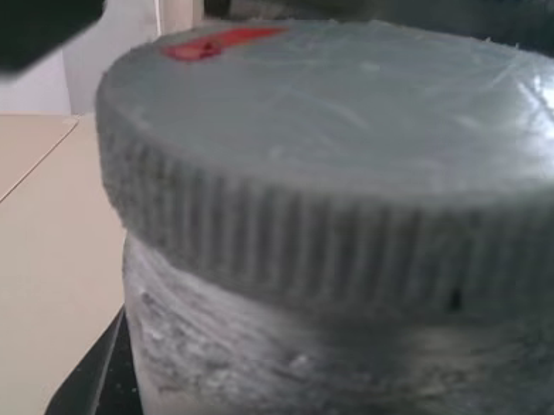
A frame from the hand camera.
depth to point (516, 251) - 2.0 inches
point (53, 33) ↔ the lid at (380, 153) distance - 2.0 inches
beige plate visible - no
